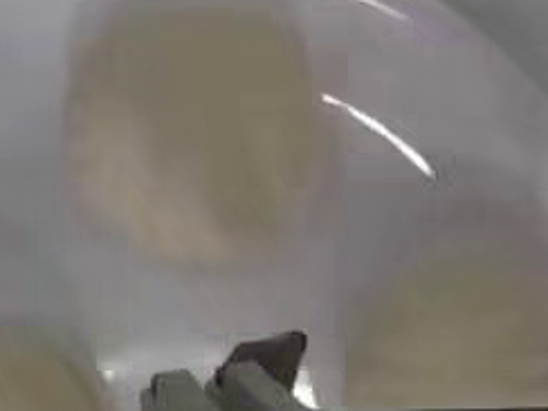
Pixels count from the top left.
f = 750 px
Point (510,153) sits 0.25 m from the camera.
The z-distance from the camera to point (90,39) is 0.26 m.
Measured from the camera, point (187,41) is 0.26 m away.
From the viewpoint of this photo, point (407,144) is 0.26 m away.
The camera is separated from point (257,64) by 0.26 m.
The distance separating point (488,32) and point (510,153) is roughly 0.05 m.
